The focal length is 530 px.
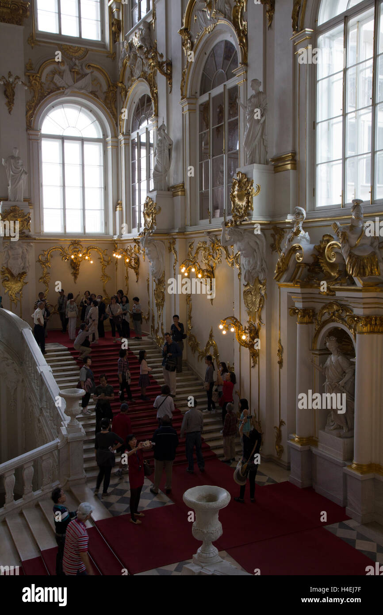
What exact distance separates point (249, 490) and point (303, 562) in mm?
2337

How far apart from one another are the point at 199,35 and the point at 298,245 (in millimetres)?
7804

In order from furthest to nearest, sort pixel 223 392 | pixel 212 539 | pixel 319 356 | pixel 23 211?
1. pixel 23 211
2. pixel 223 392
3. pixel 319 356
4. pixel 212 539

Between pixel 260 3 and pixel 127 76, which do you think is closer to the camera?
pixel 260 3

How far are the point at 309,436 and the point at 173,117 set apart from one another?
10453mm

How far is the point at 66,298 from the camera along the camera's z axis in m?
19.5

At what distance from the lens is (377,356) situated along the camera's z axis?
8.38 meters

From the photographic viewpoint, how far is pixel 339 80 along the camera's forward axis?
9.66 metres

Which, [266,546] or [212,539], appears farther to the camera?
[266,546]

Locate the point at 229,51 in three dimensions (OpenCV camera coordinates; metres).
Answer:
(0.95, -6.32, 13.11)

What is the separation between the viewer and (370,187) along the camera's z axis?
356 inches

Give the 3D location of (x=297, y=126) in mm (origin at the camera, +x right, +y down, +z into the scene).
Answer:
(2081, -3558, 10422)

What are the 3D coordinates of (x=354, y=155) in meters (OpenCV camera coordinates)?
(2.90, -2.71, 9.42)

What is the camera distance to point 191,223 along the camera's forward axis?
15.2 metres

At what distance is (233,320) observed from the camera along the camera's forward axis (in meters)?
12.2

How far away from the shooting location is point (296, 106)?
10.4m

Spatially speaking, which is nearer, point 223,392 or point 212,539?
point 212,539

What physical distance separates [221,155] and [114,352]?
6305 mm

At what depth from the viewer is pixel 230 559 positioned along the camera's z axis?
738cm

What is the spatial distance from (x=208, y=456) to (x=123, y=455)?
311cm

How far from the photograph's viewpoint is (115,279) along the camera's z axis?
21.2m

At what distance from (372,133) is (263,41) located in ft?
12.6

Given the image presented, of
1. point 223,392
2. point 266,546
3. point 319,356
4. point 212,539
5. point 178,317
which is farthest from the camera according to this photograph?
point 178,317
